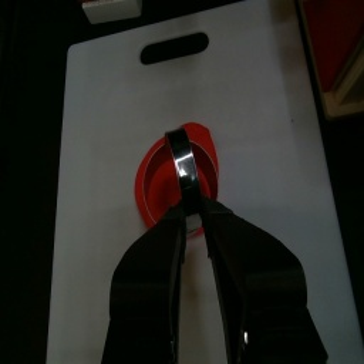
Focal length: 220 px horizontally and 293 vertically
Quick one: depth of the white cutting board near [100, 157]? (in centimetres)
Roughly 24.6cm.
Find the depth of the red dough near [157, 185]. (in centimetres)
21.2cm or so.
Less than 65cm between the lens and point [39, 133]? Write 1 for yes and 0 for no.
1
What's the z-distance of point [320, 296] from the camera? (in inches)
I'd say 7.2in.
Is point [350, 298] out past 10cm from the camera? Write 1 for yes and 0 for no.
1
